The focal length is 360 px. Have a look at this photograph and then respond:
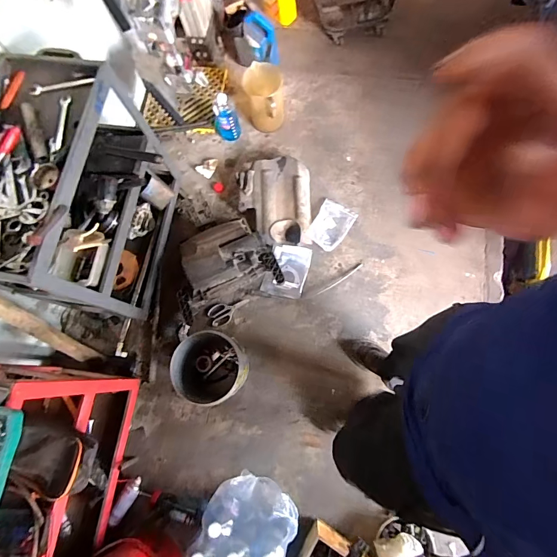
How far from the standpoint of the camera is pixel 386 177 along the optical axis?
155.8 cm

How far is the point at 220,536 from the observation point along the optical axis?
1056mm

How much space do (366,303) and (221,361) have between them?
0.622 metres

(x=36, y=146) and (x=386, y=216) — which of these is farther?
(x=386, y=216)

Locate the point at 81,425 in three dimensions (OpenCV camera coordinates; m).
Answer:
(-0.565, 0.421, 1.029)

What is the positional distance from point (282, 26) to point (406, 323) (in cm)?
150.1

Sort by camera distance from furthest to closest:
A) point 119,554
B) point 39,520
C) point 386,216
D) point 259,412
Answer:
point 386,216, point 259,412, point 119,554, point 39,520

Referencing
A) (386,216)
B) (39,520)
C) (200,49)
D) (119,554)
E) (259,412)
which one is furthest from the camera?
(200,49)

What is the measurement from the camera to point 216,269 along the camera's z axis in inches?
53.30

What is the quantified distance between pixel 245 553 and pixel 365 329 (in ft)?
2.733

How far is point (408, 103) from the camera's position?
164.7cm

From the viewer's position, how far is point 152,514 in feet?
3.975

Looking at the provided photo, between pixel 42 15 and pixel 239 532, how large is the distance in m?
1.818

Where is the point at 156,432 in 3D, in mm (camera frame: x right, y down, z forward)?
(-464, 589, 1367)

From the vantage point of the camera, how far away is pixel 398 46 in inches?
66.09

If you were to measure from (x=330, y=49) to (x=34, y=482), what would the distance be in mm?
2017

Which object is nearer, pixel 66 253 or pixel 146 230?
pixel 66 253

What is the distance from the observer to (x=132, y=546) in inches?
43.56

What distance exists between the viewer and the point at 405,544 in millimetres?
1123

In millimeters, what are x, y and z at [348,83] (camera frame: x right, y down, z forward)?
(322, -899, 1657)

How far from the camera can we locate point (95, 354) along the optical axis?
1371 mm

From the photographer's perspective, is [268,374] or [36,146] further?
[268,374]

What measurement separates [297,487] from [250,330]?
22.77 inches
